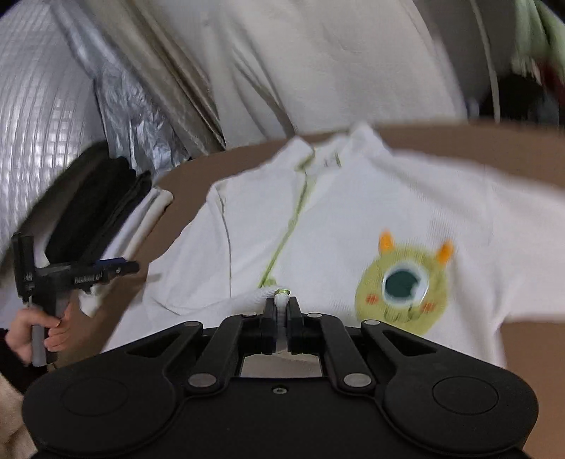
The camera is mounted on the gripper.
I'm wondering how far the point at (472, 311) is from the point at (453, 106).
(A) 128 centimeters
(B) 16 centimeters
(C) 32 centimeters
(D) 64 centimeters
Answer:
(D) 64 centimeters
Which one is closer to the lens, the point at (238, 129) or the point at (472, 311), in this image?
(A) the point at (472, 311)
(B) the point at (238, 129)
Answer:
(A) the point at (472, 311)
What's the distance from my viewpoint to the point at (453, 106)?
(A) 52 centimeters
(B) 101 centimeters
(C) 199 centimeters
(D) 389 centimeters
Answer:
(A) 52 centimeters
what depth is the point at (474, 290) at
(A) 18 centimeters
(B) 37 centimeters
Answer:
(A) 18 centimeters
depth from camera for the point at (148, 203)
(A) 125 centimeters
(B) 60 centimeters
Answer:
(B) 60 centimeters
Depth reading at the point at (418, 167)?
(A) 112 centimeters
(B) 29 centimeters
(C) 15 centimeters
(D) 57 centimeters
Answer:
(B) 29 centimeters
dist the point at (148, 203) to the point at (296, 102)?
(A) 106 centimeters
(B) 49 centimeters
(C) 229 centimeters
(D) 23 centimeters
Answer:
(B) 49 centimeters
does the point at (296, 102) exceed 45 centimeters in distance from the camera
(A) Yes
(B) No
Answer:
(A) Yes
